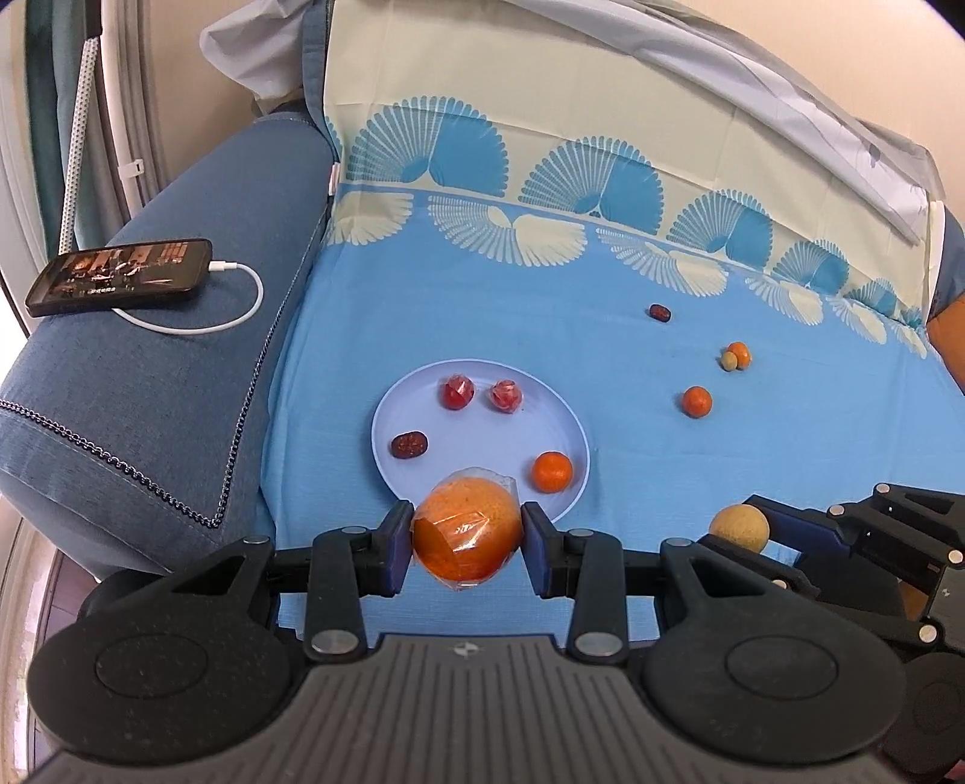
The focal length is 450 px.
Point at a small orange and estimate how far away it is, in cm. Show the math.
Pixel: (550, 474)
Edges: (531, 472), (573, 472)
Size in pixels = 573 - 531 = 42 px
True size ~ 3.8 cm
Distance = focal length * true size / size in pixels = 450 * 3.8 / 42 = 40.7 cm
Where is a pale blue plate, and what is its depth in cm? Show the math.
Pixel: (477, 436)
Edges: (373, 423), (589, 449)
Size in pixels = sqrt((589 - 373)**2 + (449 - 423)**2) = 218 px
True size ~ 20.4 cm
Distance = focal length * true size / size in pixels = 450 * 20.4 / 218 = 42.1 cm
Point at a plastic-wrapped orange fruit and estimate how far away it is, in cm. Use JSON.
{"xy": [467, 529], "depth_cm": 12.6}
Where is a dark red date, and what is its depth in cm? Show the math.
Pixel: (410, 445)
Edges: (390, 450), (427, 440)
Size in pixels = sqrt((427 - 390)**2 + (450 - 440)**2) = 38 px
True size ~ 3.4 cm
Distance = focal length * true size / size in pixels = 450 * 3.4 / 38 = 40.3 cm
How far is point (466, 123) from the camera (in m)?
0.623
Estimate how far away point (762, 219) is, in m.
0.734
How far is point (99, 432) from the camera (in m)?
0.201
